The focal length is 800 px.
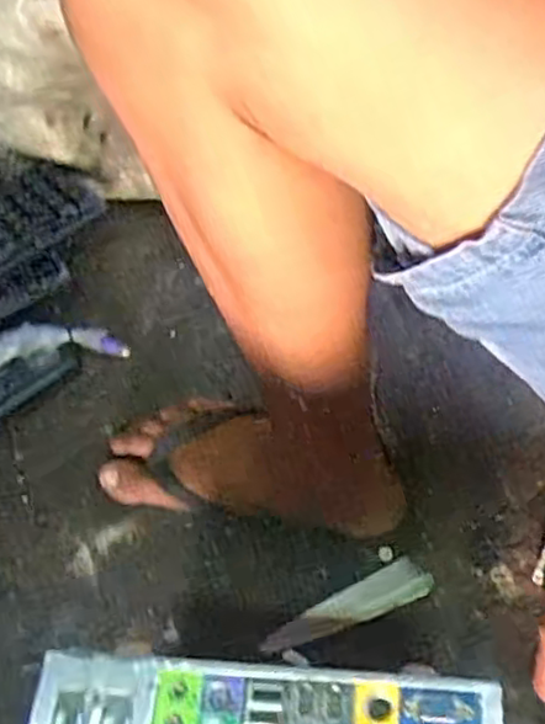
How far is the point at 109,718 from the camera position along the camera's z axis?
0.335m

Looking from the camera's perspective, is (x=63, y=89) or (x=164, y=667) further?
(x=63, y=89)

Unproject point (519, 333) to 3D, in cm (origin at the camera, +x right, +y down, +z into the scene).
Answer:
(11.7, -1.4, 37.1)

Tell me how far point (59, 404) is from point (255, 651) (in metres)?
0.273

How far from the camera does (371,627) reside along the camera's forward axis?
61.7 cm

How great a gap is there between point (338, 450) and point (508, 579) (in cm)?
17.2

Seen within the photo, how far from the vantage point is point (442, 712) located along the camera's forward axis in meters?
0.324

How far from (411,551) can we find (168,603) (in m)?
0.198

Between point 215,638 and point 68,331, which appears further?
point 68,331

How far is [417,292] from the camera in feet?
1.311

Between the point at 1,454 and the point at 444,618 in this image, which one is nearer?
the point at 444,618

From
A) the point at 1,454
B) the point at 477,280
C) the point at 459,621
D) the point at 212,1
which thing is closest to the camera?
the point at 212,1

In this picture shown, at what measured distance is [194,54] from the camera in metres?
0.307

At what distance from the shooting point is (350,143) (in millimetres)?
330

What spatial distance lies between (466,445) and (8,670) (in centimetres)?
40.4

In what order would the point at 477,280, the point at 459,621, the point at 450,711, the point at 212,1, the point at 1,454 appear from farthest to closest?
1. the point at 1,454
2. the point at 459,621
3. the point at 477,280
4. the point at 450,711
5. the point at 212,1

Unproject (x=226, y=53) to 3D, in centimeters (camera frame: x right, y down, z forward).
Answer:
(-1.7, -11.5, 30.5)

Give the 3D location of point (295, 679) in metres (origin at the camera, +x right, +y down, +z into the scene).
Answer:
(0.010, 0.134, 0.335)

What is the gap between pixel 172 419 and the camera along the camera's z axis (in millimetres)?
669

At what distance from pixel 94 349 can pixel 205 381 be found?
10.2 centimetres

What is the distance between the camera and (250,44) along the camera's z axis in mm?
301

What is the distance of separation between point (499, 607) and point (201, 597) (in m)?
0.236

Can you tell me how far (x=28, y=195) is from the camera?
0.756 metres
